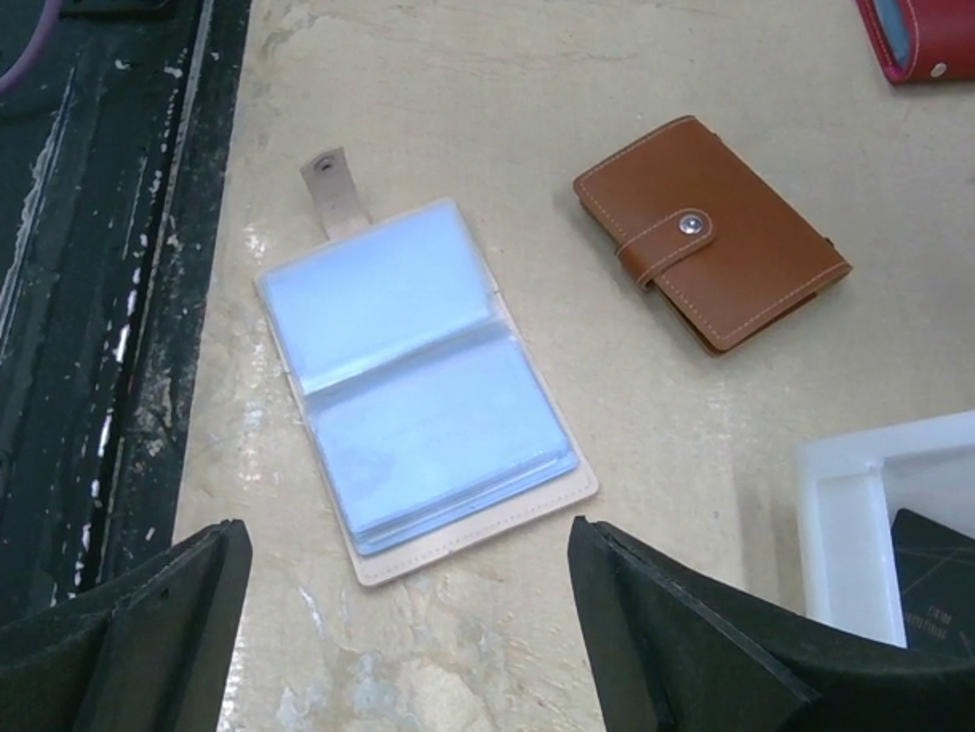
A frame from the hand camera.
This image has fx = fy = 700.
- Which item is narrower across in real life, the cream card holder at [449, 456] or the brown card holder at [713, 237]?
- The brown card holder
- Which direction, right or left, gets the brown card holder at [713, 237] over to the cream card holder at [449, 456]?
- Left
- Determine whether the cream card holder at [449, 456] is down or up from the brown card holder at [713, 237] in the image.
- Down
